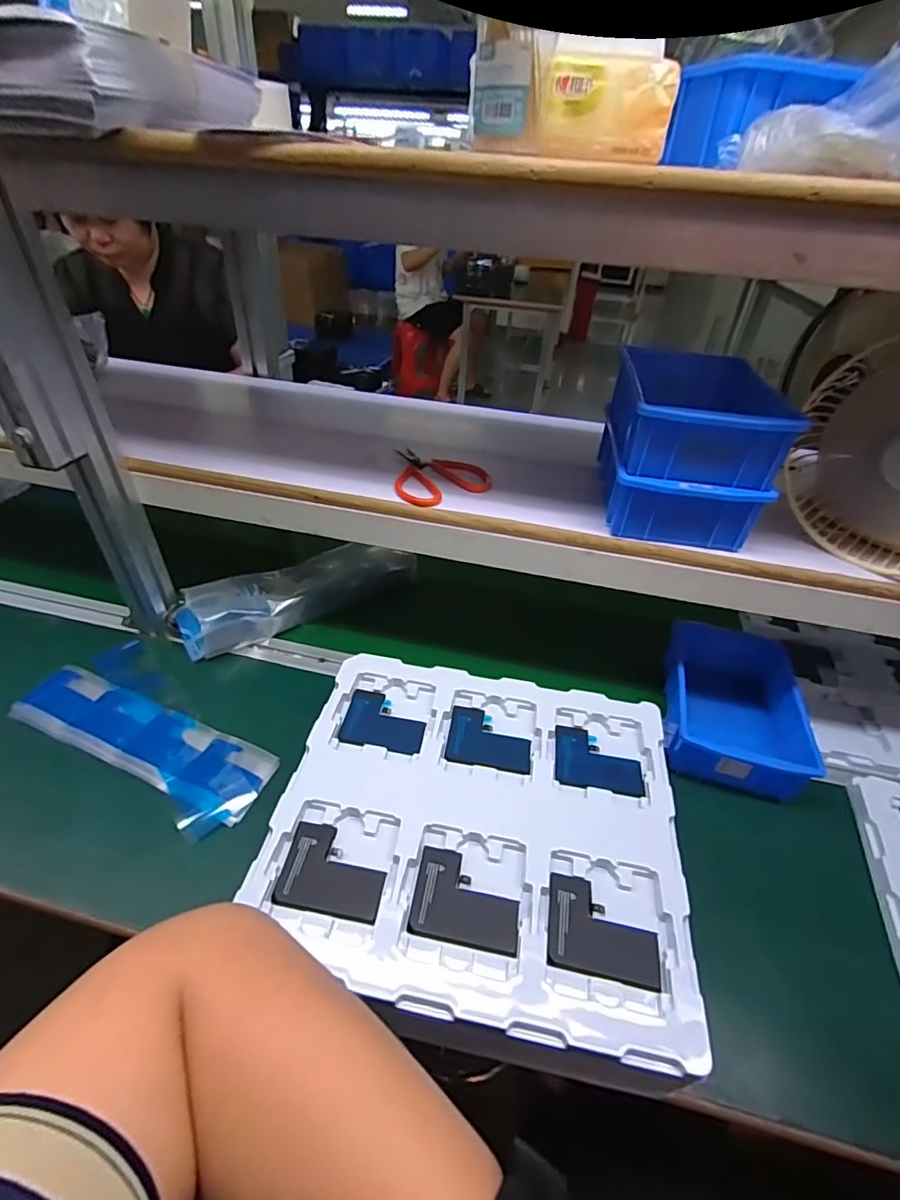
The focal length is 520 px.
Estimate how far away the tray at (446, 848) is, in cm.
42.7
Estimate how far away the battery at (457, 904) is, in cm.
38.2
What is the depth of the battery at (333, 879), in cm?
39.1
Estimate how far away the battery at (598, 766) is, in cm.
47.6
